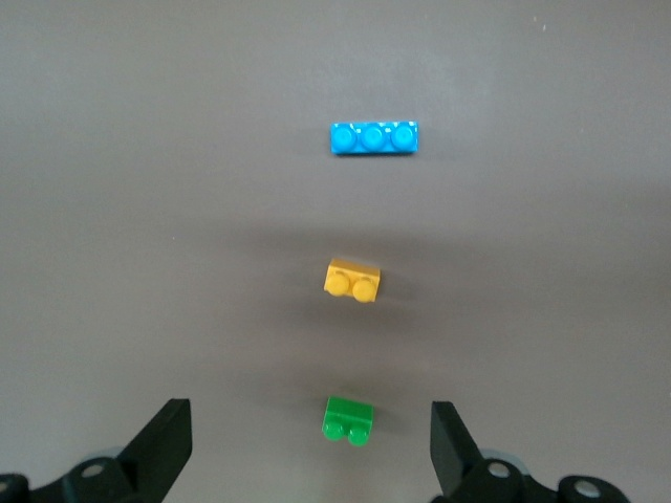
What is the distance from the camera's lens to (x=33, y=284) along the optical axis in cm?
55.7

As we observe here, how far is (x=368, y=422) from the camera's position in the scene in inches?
20.72

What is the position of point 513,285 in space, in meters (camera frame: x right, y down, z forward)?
(0.216, 0.037, 0.503)

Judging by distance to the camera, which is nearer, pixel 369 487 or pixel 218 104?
pixel 218 104

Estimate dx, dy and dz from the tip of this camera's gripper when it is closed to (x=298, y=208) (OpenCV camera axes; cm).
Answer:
(-3.9, -12.1, 33.6)

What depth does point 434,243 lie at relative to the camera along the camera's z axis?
49.8cm

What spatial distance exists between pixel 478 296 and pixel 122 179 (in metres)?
0.47

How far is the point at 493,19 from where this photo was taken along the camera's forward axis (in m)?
0.43

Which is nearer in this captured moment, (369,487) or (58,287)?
(58,287)

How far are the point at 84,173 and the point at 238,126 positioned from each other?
0.696ft

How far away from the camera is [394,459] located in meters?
0.58

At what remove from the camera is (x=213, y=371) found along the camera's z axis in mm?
567

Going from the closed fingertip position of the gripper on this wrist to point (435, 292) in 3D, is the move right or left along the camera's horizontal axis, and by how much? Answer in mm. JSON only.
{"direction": "right", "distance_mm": 133}

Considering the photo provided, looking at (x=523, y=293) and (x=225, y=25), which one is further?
(x=523, y=293)

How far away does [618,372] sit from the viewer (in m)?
0.52

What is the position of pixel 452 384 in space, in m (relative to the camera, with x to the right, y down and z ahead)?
(0.152, 0.171, 0.542)

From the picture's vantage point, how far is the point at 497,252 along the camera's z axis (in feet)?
1.62

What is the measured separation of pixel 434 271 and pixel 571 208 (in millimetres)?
175

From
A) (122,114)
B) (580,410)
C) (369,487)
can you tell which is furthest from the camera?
(369,487)

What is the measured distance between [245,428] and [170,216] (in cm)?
31.8

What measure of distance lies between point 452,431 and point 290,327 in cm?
42.9

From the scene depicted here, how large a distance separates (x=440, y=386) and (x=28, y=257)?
585 mm

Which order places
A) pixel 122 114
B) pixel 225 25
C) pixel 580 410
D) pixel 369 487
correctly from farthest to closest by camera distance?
pixel 369 487, pixel 580 410, pixel 122 114, pixel 225 25

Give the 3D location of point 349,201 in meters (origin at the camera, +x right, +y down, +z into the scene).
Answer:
(0.013, -0.066, 0.494)

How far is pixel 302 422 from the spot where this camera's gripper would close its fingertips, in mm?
450

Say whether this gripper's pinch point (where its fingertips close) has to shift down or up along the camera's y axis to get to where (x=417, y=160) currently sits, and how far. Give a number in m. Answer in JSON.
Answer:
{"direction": "up", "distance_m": 0.174}

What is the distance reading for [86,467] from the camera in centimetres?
10.3
